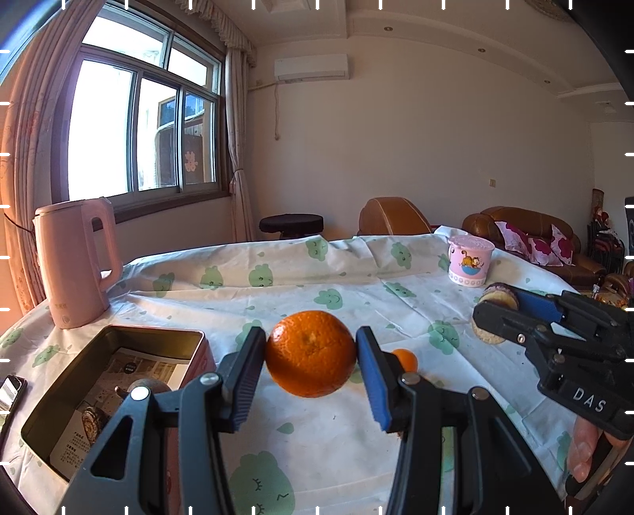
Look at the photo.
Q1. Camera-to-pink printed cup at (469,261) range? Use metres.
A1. 0.39

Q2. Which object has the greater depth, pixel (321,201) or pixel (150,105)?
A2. pixel (321,201)

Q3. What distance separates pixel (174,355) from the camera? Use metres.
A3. 0.24

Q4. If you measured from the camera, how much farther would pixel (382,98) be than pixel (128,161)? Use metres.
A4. 0.95

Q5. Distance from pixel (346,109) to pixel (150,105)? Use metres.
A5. 1.88

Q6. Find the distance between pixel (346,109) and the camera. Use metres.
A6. 2.12

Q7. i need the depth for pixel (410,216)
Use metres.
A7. 1.36

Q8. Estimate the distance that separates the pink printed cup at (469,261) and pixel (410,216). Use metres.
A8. 1.06

